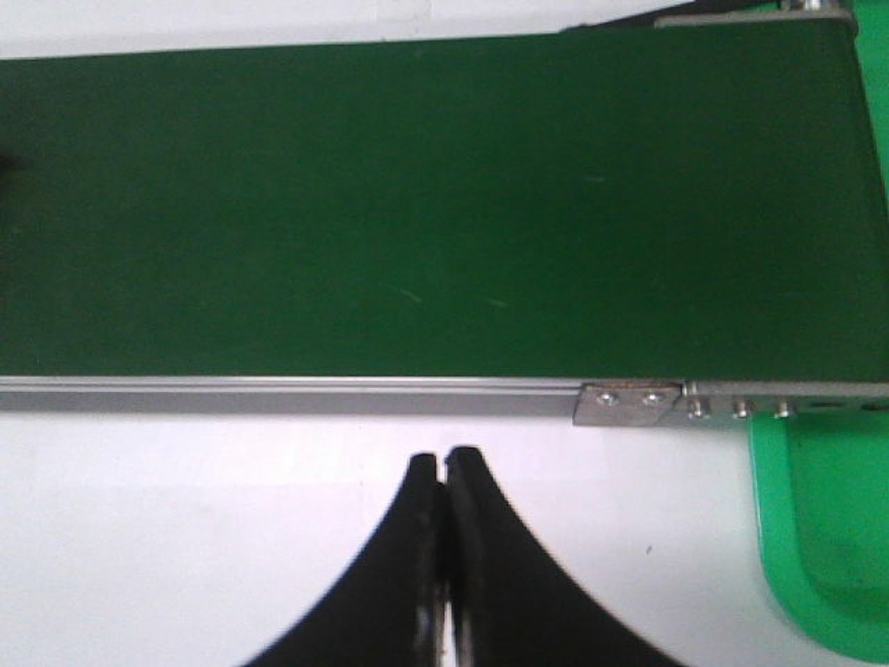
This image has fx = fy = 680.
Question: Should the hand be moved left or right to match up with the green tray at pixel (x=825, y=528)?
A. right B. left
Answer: A

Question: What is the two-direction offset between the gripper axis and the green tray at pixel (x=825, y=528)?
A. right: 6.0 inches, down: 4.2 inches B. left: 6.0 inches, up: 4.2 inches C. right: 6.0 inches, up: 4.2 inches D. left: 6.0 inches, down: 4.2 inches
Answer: A

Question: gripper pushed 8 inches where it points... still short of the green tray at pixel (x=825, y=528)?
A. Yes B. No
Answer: B

